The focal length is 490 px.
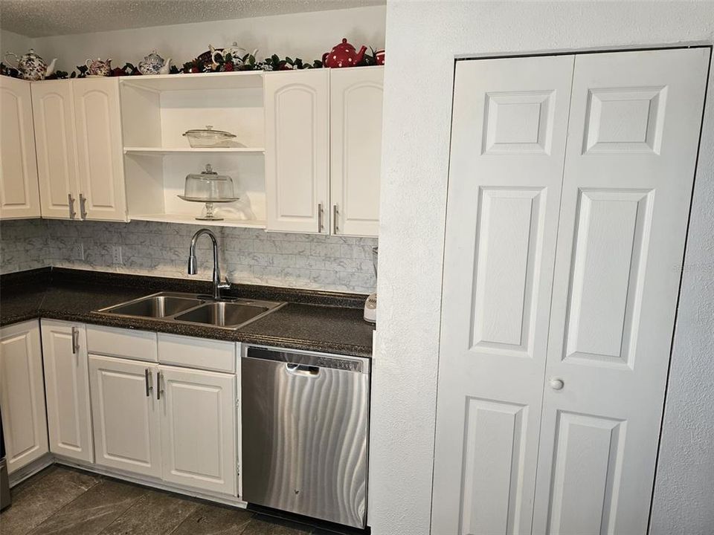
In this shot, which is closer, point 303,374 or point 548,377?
point 548,377

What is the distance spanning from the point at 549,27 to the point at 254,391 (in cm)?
180

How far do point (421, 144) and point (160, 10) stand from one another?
5.73ft

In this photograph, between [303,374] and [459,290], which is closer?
[459,290]

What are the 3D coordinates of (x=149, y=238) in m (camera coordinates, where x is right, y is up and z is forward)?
(-1.28, 0.18, 3.00)

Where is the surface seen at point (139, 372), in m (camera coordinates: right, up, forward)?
(-1.05, -0.51, 2.37)

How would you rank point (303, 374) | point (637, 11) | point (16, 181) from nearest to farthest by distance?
point (637, 11), point (303, 374), point (16, 181)

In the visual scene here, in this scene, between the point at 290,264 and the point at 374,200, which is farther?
the point at 290,264

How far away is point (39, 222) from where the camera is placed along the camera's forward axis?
3143 millimetres

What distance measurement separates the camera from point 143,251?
9.92 ft

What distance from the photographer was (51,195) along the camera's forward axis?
277 centimetres

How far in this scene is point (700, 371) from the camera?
147cm

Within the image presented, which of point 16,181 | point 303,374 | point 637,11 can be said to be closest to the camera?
point 637,11

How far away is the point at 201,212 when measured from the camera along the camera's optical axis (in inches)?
111

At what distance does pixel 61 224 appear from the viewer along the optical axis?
10.4ft

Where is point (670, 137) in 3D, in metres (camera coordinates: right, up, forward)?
(0.89, 0.37, 1.39)

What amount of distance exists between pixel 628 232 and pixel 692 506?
34.8 inches

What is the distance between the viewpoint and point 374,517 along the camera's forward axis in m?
1.84

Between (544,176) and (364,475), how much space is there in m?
1.43

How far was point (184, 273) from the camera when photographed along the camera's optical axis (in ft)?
9.70

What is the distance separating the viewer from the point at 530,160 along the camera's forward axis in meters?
1.51

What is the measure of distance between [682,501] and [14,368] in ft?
9.35

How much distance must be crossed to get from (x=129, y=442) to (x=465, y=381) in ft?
5.80
